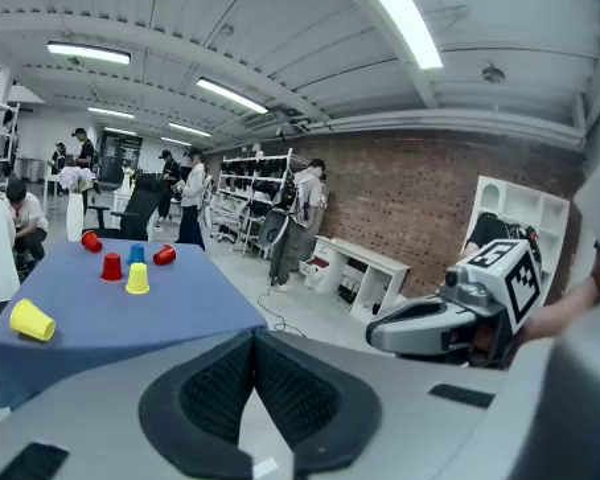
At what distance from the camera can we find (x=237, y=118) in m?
4.071

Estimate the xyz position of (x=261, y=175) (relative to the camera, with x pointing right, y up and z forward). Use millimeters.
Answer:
(-758, 1323, 3866)

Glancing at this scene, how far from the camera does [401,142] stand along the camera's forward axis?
2652 mm

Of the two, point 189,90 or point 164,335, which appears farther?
point 189,90

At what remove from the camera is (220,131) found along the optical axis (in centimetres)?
516.7

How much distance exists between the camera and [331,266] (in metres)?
2.769

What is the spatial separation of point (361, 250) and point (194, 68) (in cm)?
370.7

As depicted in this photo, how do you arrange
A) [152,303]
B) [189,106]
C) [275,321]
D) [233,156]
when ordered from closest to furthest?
[152,303]
[275,321]
[189,106]
[233,156]

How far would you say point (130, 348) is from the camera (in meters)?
0.286

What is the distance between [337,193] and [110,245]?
10.413 ft

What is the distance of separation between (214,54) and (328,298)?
3661 millimetres

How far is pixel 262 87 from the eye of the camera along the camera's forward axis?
2535mm

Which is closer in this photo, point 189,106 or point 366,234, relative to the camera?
point 366,234

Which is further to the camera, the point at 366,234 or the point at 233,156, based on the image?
the point at 233,156

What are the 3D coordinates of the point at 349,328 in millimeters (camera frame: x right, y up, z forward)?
(572, -969, 2144)

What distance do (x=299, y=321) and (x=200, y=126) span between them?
5901 mm

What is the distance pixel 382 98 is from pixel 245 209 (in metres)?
3.134

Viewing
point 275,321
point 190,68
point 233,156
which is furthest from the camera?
point 233,156

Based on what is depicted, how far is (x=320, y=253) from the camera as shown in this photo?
9.270ft

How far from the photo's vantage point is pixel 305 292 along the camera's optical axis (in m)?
2.706

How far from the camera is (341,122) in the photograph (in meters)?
2.898

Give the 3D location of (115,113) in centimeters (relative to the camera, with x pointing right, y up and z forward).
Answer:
(-436.1, 324.4, 303.1)

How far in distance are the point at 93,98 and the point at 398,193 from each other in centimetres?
704.3
